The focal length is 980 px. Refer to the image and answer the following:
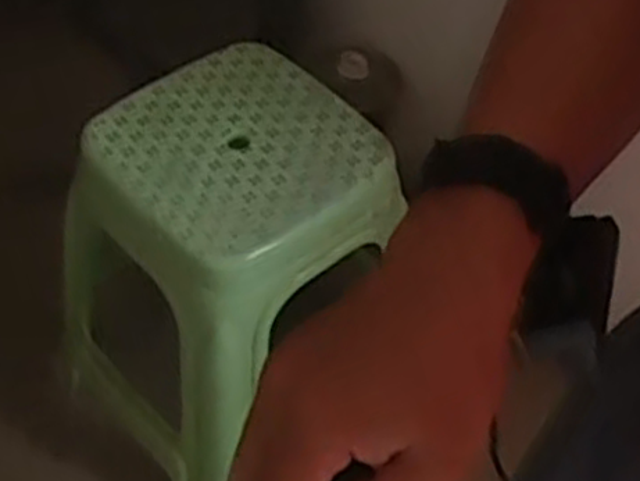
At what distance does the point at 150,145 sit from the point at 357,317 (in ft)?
2.283

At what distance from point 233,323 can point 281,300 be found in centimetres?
5.7

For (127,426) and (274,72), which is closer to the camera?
(274,72)

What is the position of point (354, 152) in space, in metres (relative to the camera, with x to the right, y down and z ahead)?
(0.037, -0.094, 1.044)

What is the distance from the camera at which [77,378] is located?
1.328 m

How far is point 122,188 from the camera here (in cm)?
100.0

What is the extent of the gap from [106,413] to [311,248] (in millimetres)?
474

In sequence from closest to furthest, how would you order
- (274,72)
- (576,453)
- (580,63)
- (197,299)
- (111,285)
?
1. (580,63)
2. (576,453)
3. (197,299)
4. (274,72)
5. (111,285)

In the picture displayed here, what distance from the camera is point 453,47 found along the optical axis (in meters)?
1.439

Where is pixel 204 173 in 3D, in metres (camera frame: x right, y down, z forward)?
(-0.119, -0.070, 1.012)

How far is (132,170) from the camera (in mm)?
1008

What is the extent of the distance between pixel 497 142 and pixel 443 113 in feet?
3.498

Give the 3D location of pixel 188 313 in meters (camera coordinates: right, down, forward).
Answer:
(-0.131, 0.072, 0.977)

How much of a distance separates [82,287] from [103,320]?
0.058m

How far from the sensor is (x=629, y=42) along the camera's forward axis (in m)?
0.417

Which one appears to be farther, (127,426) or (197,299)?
(127,426)

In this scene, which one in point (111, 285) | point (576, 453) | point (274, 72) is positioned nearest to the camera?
point (576, 453)

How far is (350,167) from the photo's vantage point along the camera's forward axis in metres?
1.032

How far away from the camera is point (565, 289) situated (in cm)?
39.7

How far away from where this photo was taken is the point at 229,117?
1.053m

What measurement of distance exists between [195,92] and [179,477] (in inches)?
18.85

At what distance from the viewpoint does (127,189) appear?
1.001m
